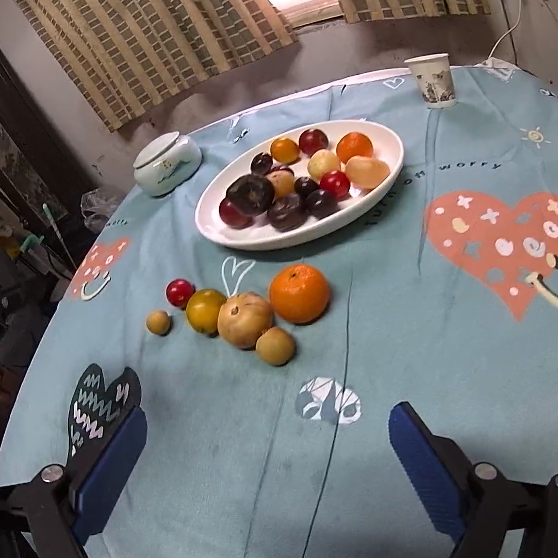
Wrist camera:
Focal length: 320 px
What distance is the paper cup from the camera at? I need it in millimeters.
297
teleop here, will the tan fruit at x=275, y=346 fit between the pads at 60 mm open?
yes
